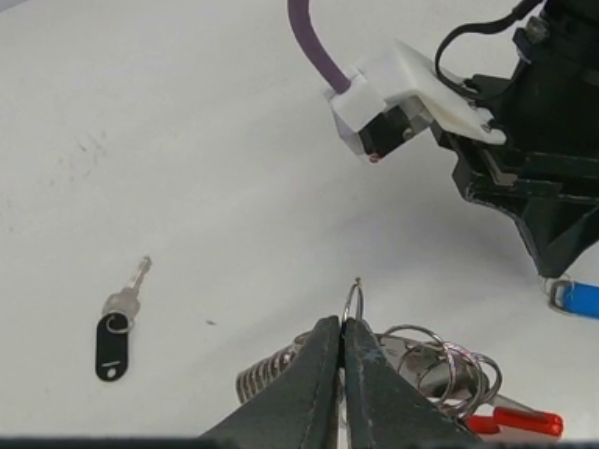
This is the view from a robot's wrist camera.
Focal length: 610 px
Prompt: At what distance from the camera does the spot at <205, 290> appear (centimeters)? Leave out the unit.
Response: 42.3

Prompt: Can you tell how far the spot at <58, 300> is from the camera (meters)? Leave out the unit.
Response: 0.438

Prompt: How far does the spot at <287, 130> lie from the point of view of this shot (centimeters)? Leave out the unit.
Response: 48.9

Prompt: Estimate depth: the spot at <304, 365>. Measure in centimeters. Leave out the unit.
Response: 10.9

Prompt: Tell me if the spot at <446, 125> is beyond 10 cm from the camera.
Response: yes

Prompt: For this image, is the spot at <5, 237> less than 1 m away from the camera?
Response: yes

